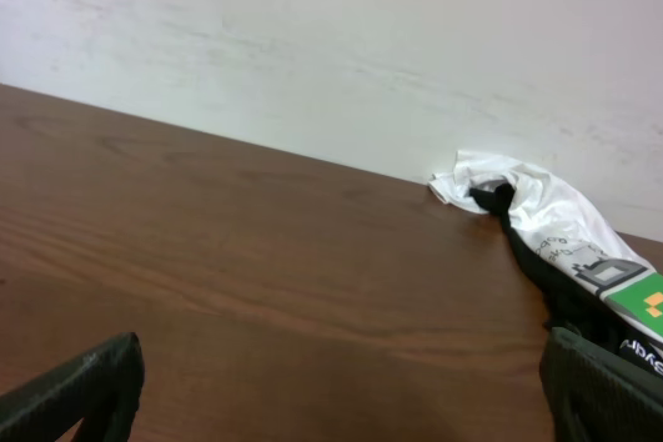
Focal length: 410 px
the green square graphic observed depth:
33 cm.
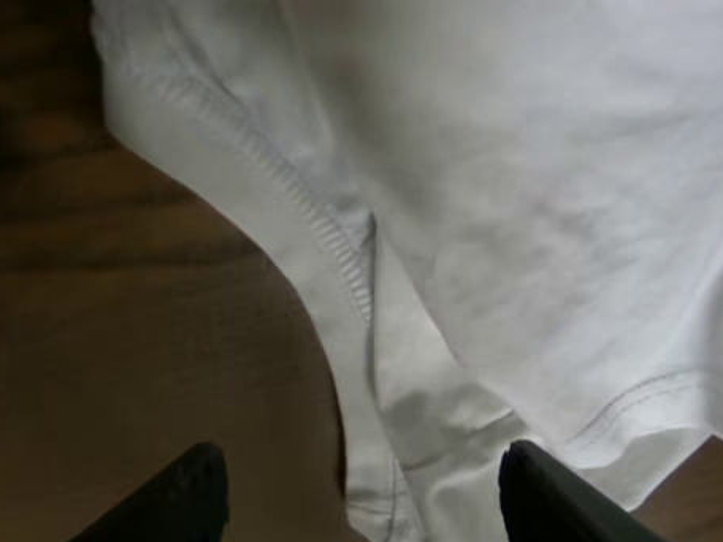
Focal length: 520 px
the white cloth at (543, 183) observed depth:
13 cm.
